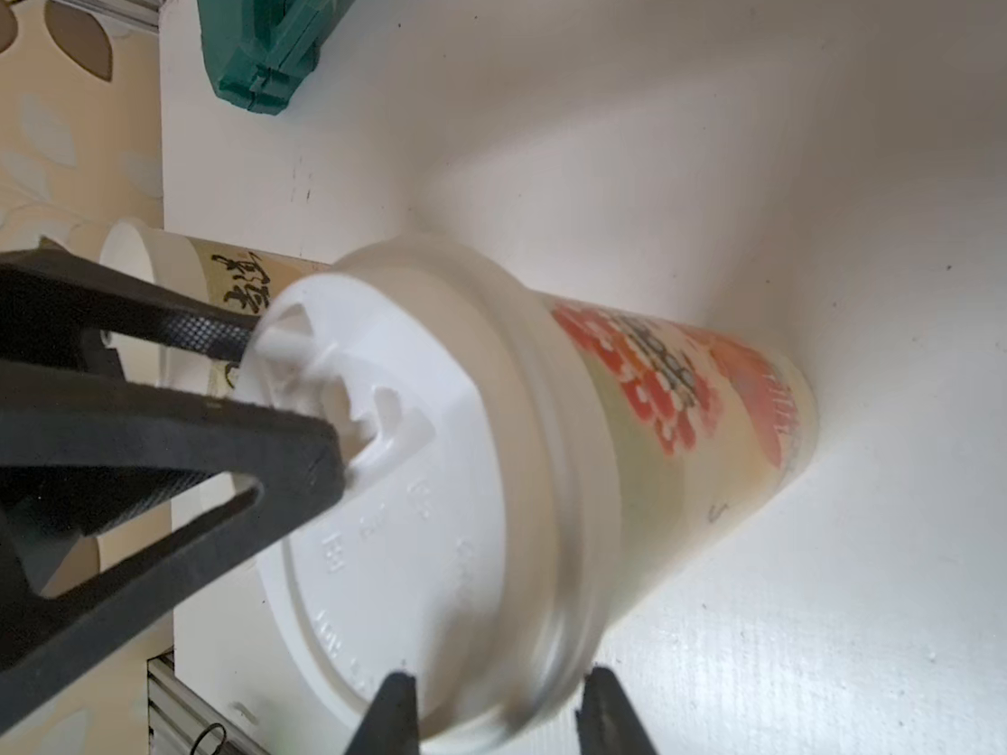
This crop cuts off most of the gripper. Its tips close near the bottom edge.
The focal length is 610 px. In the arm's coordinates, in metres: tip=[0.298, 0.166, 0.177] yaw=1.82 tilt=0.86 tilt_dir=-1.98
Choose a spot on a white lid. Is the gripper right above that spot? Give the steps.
White lid: at (442, 581)
Where the gripper would land: (502, 701)
Gap right in the picture ≈ -0.012 m
Gap up in the picture ≈ 0.015 m
Picture right, in the arm's axes = (cos(yaw), sin(yaw)) = (cos(1.82), sin(1.82)) = (-0.247, 0.969)
Picture up, in the arm's axes = (-sin(yaw), cos(yaw)) = (-0.969, -0.247)
Move = gap right · picture right + gap up · picture up = -0.012 · (-0.247, 0.969) + 0.015 · (-0.969, -0.247) = (-0.012, -0.015) m
Goal = tip + move = (0.298, 0.166) + (-0.012, -0.015) = (0.286, 0.151) m
Length of the move = √((-0.012)² + (-0.015)²) = 0.019 m
Lined up (within 0.02 m)? 0.019 < 0.02, so yes
